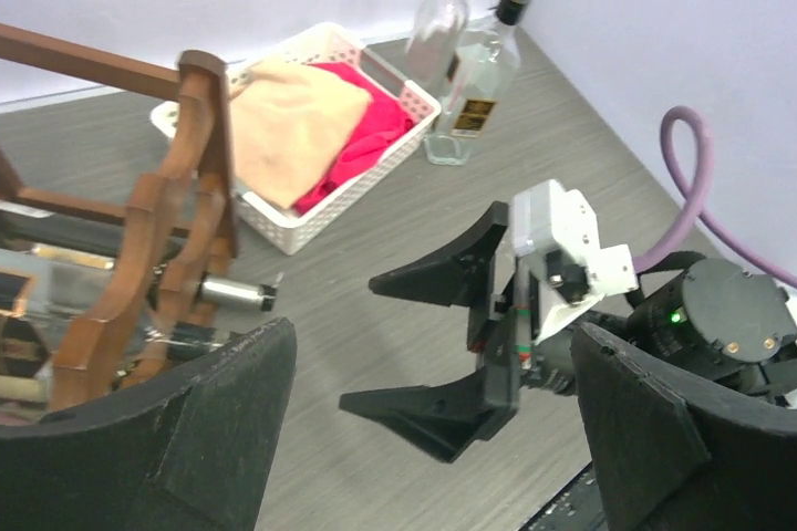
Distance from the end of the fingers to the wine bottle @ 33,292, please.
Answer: 30.2 centimeters.
